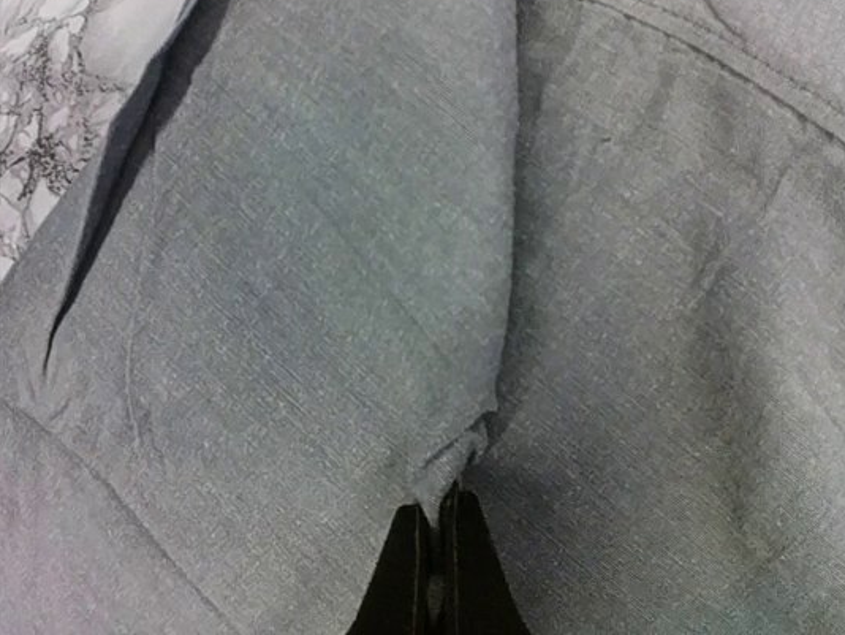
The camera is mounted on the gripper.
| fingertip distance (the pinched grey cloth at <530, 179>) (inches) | 3.0 |
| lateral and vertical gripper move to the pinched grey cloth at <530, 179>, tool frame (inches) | 1.0 right, 1.9 up |
